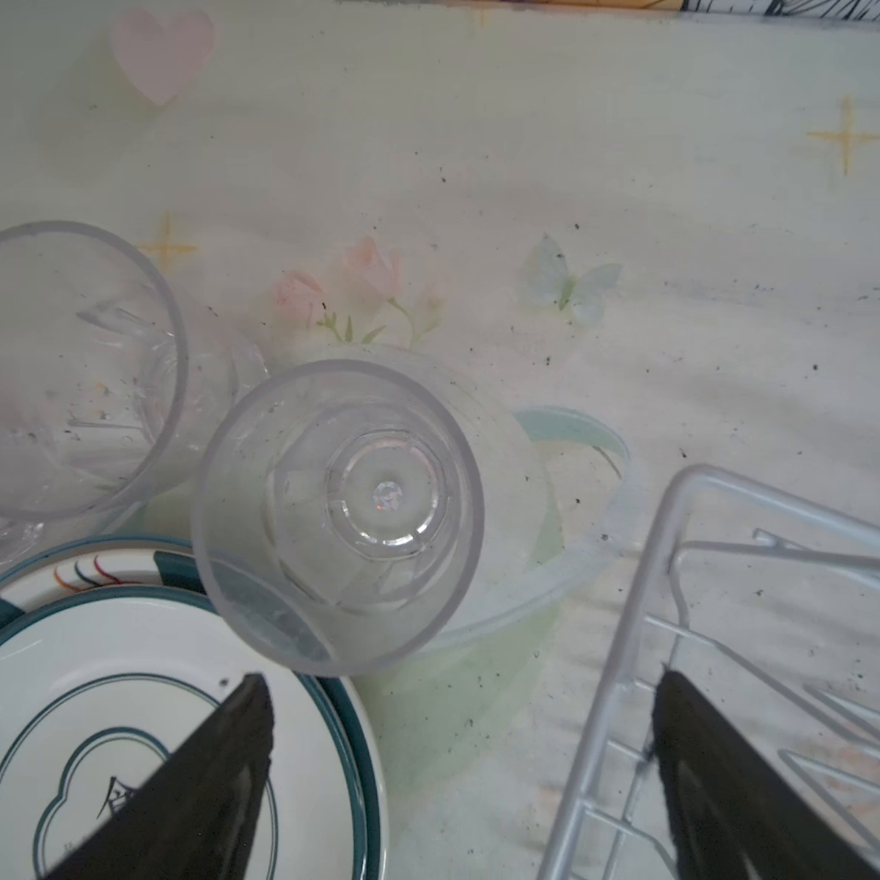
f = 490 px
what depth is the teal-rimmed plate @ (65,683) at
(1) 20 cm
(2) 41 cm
(1)
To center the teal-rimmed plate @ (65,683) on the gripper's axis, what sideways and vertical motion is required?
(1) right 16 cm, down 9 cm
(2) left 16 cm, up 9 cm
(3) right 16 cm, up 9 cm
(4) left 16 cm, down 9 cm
(4)
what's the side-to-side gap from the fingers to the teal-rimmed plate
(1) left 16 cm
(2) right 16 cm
(1)
